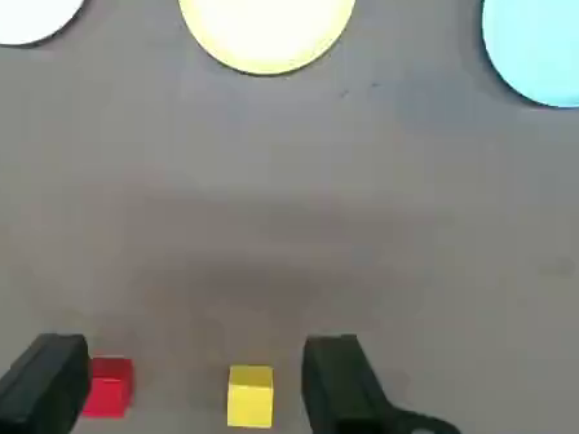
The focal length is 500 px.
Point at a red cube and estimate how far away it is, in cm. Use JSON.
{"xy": [113, 388], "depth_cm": 54.6}
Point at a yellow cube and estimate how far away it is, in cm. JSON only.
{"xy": [250, 395], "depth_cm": 54.4}
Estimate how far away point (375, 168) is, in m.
0.551
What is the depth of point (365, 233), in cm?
56.2
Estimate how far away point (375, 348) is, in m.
0.581
